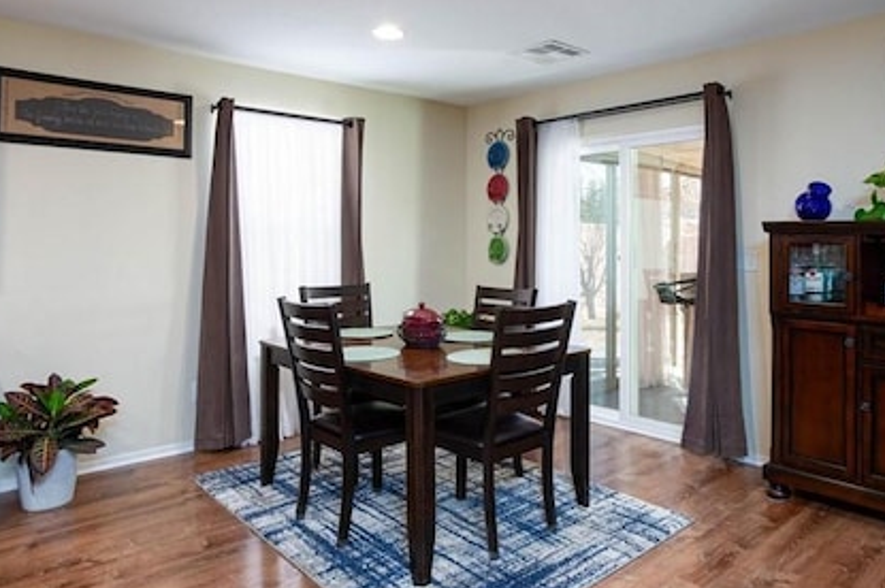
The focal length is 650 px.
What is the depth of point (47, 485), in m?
3.082
